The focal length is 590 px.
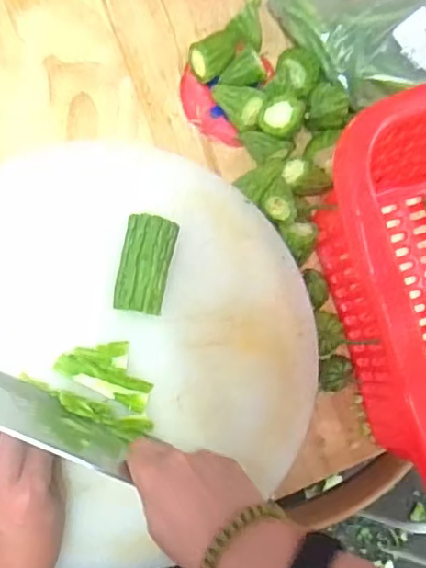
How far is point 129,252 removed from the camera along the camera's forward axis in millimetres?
511

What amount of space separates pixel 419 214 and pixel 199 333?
0.870 ft

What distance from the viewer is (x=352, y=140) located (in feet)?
1.554

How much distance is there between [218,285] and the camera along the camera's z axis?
0.542 meters

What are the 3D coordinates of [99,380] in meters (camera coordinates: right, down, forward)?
(-0.098, 0.084, 0.492)

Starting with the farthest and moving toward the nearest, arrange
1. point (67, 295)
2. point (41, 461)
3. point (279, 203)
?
point (279, 203)
point (67, 295)
point (41, 461)

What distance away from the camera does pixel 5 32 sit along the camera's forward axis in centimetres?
56.8

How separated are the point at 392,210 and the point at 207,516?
387mm

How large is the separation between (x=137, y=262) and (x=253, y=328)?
0.401 feet

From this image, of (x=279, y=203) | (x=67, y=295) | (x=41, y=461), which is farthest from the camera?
(x=279, y=203)

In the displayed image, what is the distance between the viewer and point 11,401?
17.61 inches

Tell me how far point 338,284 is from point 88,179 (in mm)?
247

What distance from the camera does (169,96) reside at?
1.957 ft

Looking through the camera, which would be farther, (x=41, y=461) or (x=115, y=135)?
(x=115, y=135)

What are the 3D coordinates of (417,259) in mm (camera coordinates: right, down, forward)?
(198, -16, 633)

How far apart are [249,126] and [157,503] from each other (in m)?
0.362

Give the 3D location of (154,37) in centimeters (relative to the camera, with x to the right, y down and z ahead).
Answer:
(-5.8, -21.5, 60.1)

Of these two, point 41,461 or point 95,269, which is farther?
point 95,269

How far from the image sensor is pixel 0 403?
1.443 ft

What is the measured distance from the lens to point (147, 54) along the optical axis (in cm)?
59.7

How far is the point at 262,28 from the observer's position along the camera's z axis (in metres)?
0.618

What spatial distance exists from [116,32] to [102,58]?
0.026m
